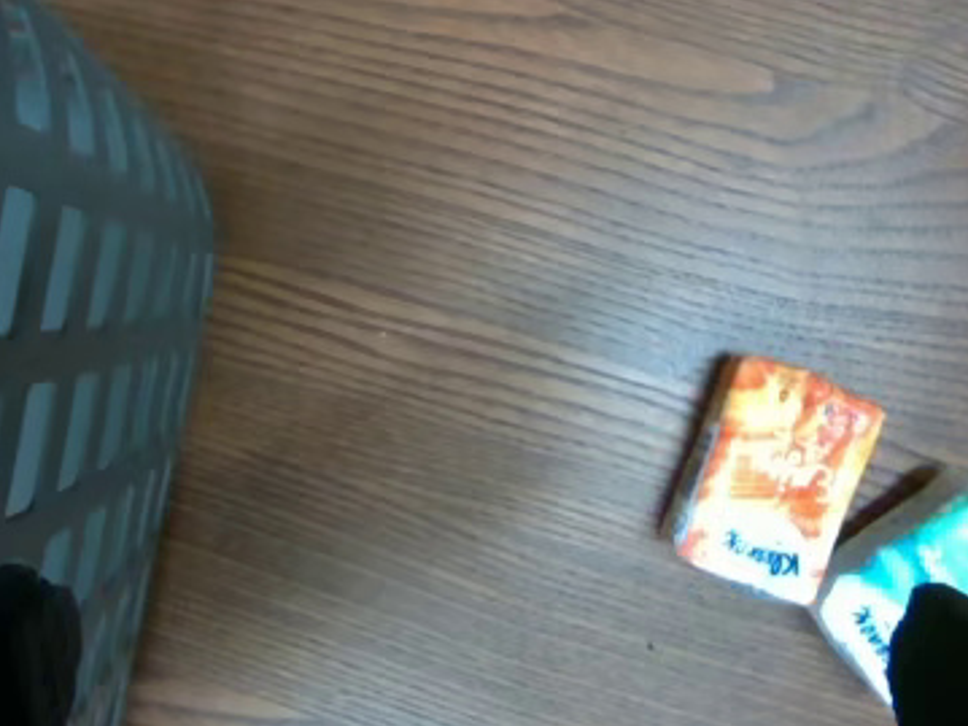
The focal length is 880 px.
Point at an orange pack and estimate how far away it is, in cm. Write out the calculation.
Location: (791, 430)
Endpoints: (732, 578), (813, 372)
Apparent size = sqrt((813 - 732)**2 + (578 - 372)**2) = 221 px
Actual size ~ 7.7 cm
Distance from the camera = focal length * actual size / apparent size = 880 * 7.7 / 221 = 30.7 cm
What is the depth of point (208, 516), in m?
0.337
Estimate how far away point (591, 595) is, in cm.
33.2
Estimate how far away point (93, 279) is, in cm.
19.4
